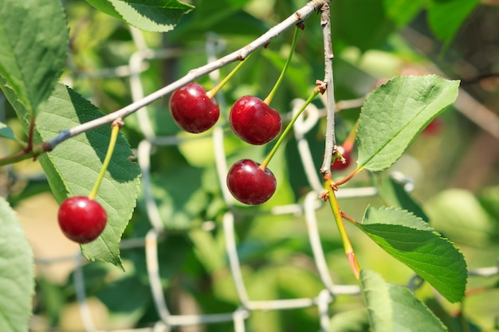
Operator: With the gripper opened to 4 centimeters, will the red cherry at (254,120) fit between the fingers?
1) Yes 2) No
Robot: 1)
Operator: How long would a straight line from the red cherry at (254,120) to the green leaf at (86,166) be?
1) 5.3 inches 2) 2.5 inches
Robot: 2)
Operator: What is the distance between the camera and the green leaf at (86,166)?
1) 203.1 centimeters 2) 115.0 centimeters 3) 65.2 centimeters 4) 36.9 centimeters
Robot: 4)
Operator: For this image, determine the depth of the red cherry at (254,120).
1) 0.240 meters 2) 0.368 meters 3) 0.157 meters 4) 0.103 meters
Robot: 2)
